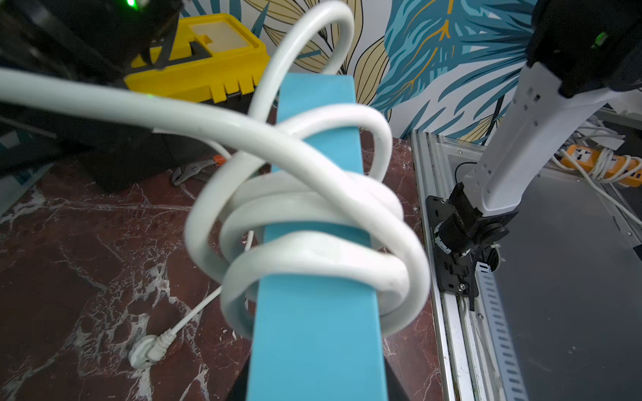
- Quick check: how far is the spot at x=44, y=393 from the power strip seen at x=315, y=341? Roughly is fine.
- 43 cm
- What distance is there between the spot at x=141, y=329 and the spot at x=591, y=363? Roughly is fine.
- 71 cm
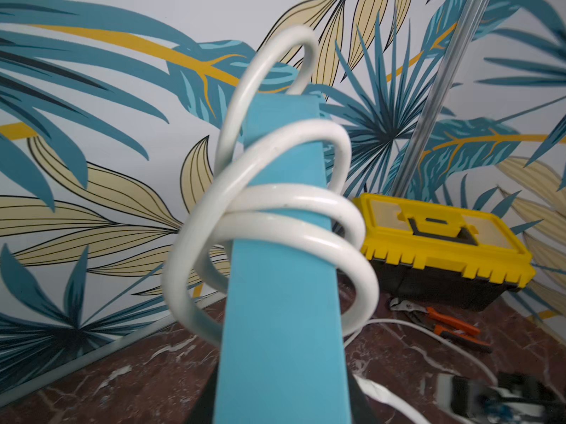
- Quick check: how far is the spot at x=347, y=225 from the power strip seen at x=283, y=294? Roughly is fine.
- 3 cm
- What distance is there between the spot at x=246, y=247 and the spot at x=377, y=35? Roughly is fine.
- 56 cm
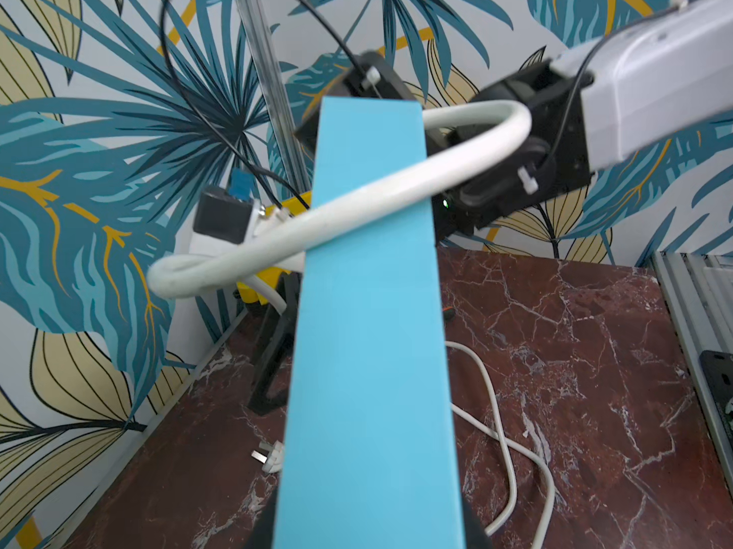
- Quick check: how far is the spot at x=318, y=269 from the strip seen at x=370, y=336? Roughly is fine.
- 2 cm
- What distance is there between the spot at x=420, y=341 and the spot at x=699, y=302? Roughly is fine.
- 70 cm
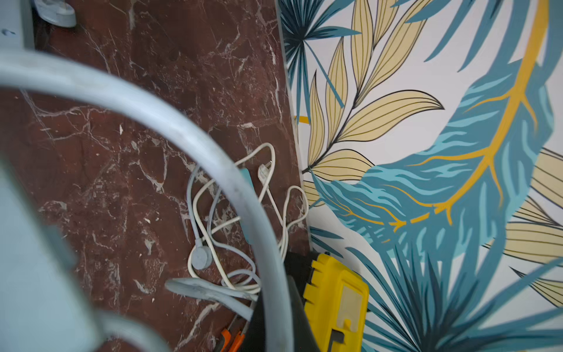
- Quick check: how far is the spot at x=90, y=226 from the spot at x=433, y=278? Roughly is fine.
- 64 cm
- What distance is there between the spot at x=88, y=156 and the spot at x=93, y=152? Roughly is fine.
- 1 cm
